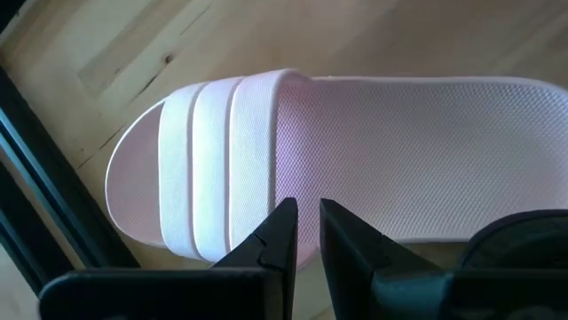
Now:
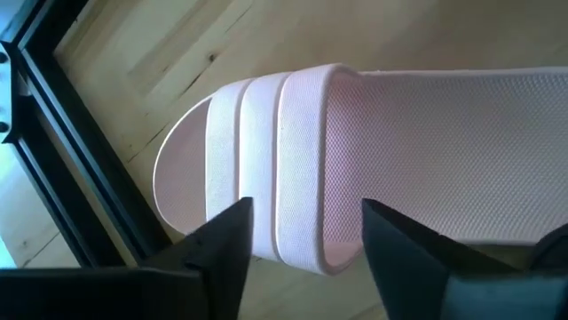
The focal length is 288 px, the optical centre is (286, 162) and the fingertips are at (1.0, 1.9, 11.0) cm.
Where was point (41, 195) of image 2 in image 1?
out of view
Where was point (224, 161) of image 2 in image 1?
[178, 166]
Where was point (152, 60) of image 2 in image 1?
[104, 60]
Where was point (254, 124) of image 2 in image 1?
[206, 129]
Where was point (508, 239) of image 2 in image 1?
[447, 236]
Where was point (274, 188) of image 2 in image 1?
[227, 193]
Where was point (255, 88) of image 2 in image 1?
[207, 93]
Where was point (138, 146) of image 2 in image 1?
[91, 150]
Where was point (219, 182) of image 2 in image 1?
[173, 188]
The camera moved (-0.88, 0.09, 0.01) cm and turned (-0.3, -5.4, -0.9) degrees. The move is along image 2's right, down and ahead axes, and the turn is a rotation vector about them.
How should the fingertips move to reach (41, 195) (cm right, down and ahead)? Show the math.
Match in image 1: out of view, so can't triangulate
Depth ≈ 24.9 cm
Right of the camera ≈ -21.5 cm
Down from the camera ≈ 2.8 cm
From the fingertips = (right, down, depth) − fingertips = (-21.5, 2.8, 24.9) − (1.0, 1.9, 11.0) = (-22.5, 0.9, 13.9) cm
Between the fingers? no
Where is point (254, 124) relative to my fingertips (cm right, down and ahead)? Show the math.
Match in image 1: (206, 129)
Lens distortion: small
Corrected for the turn = (206, 129) rotated by (0.3, 5.4, 0.9) degrees = (235, 127)
Disparity in x = 235 − 254 = -19 px
Pixels from centre = 235 − 286 = -51 px
Depth = (focal length × move right − pixels from centre × move ahead) / disparity = (288 × (-0.88) − (-51) × 0.01) / (-19) = (-253.44 − (-0.51)) / (-19) = -252.93 / (-19) = 13.3 cm
Right of the camera = (x − centre x) × depth / focal length = (254 − 286) × 13.3 / 288 = -1.5 cm
Down from the camera = (y − centre y) × depth / focal length = (124 − 162) × 13.3 / 288 = -1.8 cm
From the fingertips = (right, down, depth) − fingertips = (-1.5, -1.8, 13.3) − (1.0, 1.9, 11.0) = (-2.5, -3.7, 2.3) cm
Between the fingers? no
